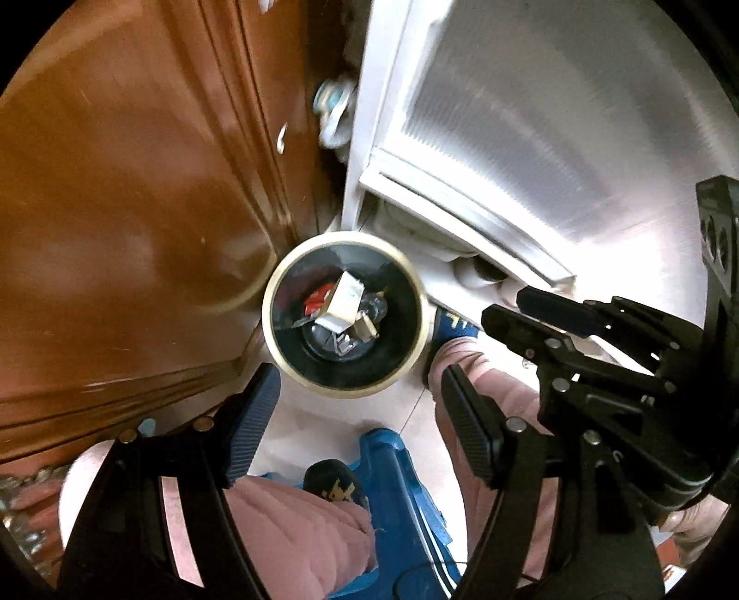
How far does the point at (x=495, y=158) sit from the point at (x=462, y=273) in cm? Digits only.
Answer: 34.8
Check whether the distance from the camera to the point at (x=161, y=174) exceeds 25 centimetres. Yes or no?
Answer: No.
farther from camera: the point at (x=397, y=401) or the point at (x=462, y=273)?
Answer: point at (x=397, y=401)
